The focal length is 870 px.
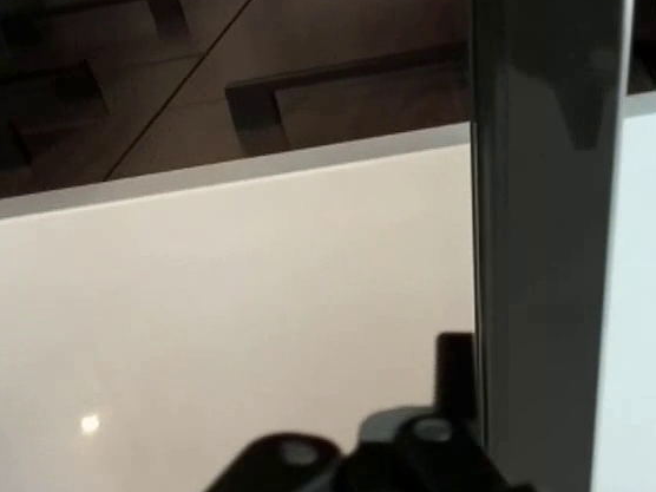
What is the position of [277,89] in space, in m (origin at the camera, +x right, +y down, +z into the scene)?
(-0.036, -0.116, 0.662)

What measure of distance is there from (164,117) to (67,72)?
155 mm

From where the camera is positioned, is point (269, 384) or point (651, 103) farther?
point (269, 384)

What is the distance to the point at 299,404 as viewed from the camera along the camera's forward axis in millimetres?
640

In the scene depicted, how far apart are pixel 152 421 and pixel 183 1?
662mm

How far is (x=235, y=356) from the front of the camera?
62.6cm

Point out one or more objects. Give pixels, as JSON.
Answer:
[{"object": "dark upright strip", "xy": [545, 224]}]

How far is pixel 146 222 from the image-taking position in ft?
1.917

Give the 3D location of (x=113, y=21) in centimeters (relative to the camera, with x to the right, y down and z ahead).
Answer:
(-26.0, -27.6, 113.5)

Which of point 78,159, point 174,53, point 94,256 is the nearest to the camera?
point 94,256

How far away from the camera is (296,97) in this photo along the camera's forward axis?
26.24 inches

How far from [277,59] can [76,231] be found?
30.5cm

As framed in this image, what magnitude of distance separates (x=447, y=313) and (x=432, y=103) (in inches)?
6.01

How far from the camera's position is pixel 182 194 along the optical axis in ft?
1.877

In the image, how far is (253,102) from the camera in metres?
0.667

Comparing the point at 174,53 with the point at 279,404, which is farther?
the point at 174,53

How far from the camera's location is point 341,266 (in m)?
0.583

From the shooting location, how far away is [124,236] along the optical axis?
592 mm
